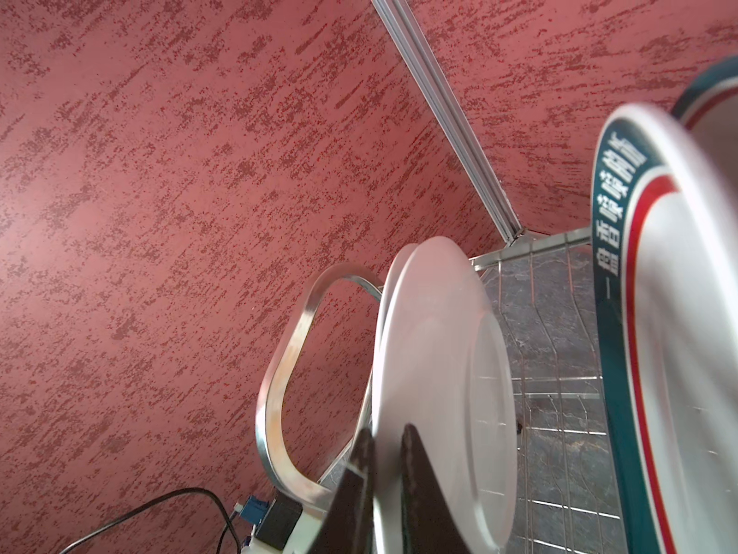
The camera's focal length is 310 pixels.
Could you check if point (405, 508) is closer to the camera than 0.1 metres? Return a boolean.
True
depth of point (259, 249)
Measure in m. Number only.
0.520
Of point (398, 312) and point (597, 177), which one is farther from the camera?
point (597, 177)
